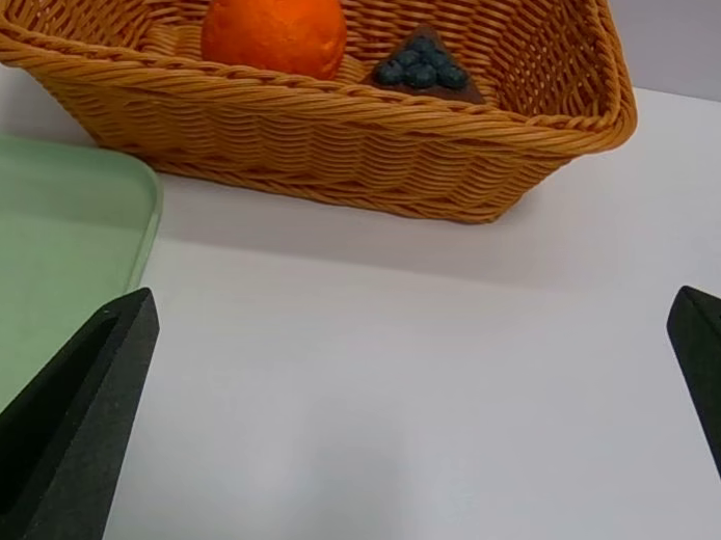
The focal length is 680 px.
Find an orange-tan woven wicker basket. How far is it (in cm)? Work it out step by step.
Position in the image: (326, 137)
Opposite edges: (48, 92), (633, 92)
Span in pixels = 633 - 48 = 585 px
True span ≈ 26.8 cm
Depth = focal length * true span / span in pixels = 680 * 26.8 / 585 = 31.2 cm
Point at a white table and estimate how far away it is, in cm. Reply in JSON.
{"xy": [473, 459], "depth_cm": 28.8}
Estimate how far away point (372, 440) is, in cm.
28.6
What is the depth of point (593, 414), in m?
0.312
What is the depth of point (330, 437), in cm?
28.5
